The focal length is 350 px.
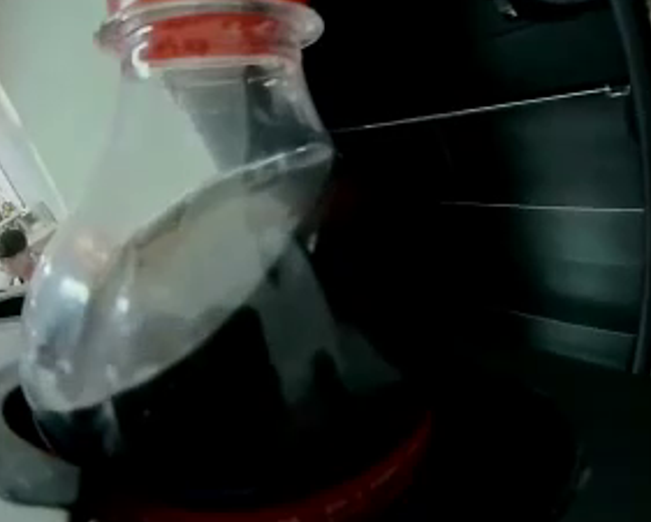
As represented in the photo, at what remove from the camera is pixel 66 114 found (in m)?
1.717

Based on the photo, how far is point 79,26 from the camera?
108.1 centimetres

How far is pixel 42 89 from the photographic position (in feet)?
5.530

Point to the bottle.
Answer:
[211,439]

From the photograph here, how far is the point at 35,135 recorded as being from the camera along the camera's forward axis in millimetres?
2330

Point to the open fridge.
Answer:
(513, 138)

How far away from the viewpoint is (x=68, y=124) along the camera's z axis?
1774 mm

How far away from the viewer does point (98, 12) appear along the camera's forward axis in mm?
970
